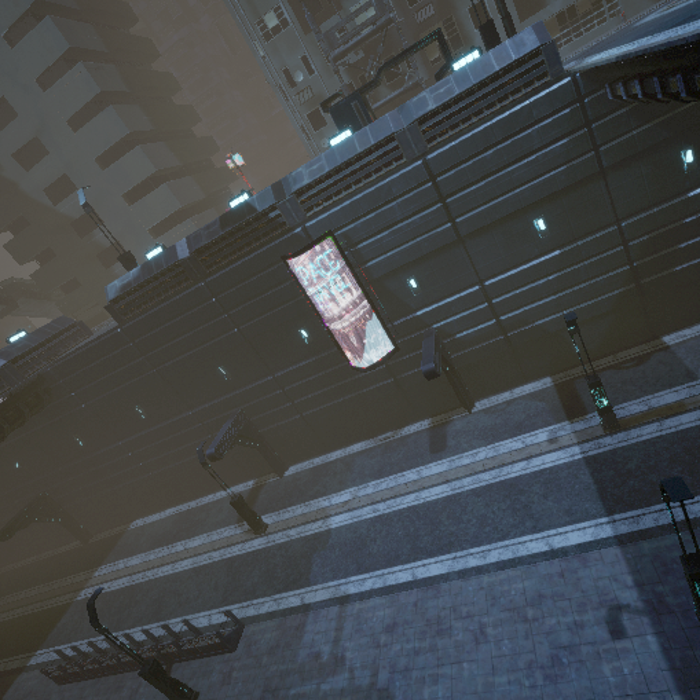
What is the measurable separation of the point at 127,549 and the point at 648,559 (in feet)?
97.2

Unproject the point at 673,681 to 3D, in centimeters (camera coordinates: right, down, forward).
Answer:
(755, 773, 985)

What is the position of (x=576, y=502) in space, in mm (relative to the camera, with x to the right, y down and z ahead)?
(7935, 5322, 14898)

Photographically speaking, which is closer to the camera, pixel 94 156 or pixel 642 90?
pixel 642 90

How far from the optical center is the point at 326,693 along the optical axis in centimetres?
1429

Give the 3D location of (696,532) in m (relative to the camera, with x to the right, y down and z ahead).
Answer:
(9.98, 5.26, 12.06)

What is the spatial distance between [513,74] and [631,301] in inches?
421

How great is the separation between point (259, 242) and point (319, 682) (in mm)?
17485

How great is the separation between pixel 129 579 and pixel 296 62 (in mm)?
33600

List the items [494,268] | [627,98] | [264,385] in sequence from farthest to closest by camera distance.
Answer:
[264,385] > [494,268] > [627,98]

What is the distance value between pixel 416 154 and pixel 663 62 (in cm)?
910

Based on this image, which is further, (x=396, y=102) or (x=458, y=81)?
(x=396, y=102)

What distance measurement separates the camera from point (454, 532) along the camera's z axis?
16684mm

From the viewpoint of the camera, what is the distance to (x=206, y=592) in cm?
2175

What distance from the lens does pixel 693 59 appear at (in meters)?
9.11

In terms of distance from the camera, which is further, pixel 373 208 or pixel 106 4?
pixel 106 4

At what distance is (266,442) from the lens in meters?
26.4

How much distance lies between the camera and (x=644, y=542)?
41.4ft

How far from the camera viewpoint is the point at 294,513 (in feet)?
76.1

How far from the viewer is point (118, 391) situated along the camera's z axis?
2668cm

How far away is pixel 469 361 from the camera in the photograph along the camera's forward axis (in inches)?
848

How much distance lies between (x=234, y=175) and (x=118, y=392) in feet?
89.1

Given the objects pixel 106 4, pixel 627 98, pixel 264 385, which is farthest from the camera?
pixel 106 4
